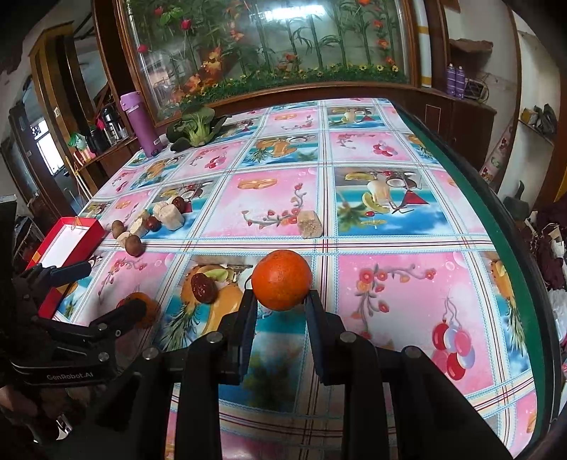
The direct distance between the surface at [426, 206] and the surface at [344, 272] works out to 12.9 centimeters.
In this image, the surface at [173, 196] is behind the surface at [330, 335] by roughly 23.2 centimeters.
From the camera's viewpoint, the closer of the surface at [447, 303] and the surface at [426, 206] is the surface at [447, 303].
